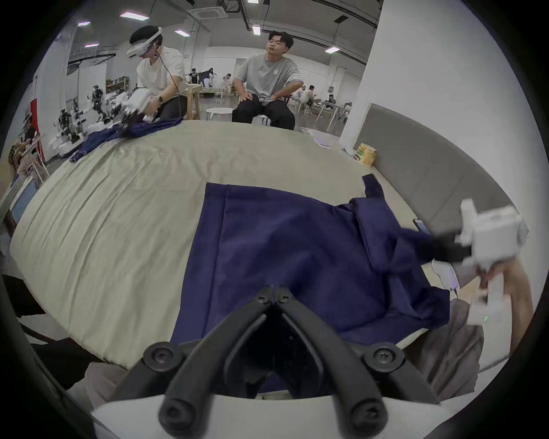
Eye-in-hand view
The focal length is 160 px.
Estimate the camera's range to the surface at <348, 329>.
A. 20.5 cm
B. 41.6 cm
A. 20.5 cm
Range to the surface at <314, 171>?
A. 55.9 cm
B. 85.0 cm
A. 55.9 cm
Please tell me the depth of the surface at <402, 179> as seen from the camera.
A. 486.6 cm
B. 64.0 cm
C. 247.4 cm
D. 125.8 cm
B. 64.0 cm
need distance the surface at <348, 329> to the surface at <290, 77>
A. 152.3 cm
B. 236.5 cm
A. 152.3 cm
